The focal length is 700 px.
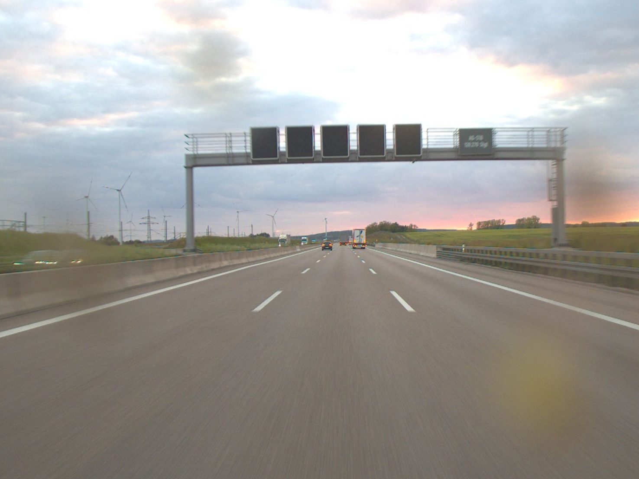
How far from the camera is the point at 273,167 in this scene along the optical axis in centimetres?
3663

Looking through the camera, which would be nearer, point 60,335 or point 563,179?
point 60,335

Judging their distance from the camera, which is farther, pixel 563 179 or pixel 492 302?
pixel 563 179

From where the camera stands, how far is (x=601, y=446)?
544cm

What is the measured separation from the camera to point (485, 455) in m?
5.26

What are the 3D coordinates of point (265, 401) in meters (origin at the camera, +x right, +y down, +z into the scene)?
(-0.54, 1.56, 7.12)

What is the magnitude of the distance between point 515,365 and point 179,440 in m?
5.13

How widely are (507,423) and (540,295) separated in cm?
1623

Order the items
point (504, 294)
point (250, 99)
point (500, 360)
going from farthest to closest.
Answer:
point (250, 99) → point (504, 294) → point (500, 360)

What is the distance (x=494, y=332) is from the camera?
12625 mm

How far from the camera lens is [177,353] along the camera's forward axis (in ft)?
34.3

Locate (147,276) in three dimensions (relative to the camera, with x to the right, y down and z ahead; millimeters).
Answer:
(-6009, 1243, 24961)

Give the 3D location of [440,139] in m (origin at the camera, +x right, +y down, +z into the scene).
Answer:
(6.28, -4.95, 35.93)

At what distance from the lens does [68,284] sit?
17.8m

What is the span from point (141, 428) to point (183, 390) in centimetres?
163

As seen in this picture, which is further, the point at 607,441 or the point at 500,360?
the point at 500,360

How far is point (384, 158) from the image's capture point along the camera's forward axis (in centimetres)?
3616

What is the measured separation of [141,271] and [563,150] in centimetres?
2337

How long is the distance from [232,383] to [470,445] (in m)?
3.42

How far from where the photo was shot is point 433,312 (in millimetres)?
16747

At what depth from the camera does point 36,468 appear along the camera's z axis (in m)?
5.08

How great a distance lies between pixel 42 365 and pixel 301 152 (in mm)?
27475

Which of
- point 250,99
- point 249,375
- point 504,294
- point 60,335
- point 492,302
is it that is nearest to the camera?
point 249,375
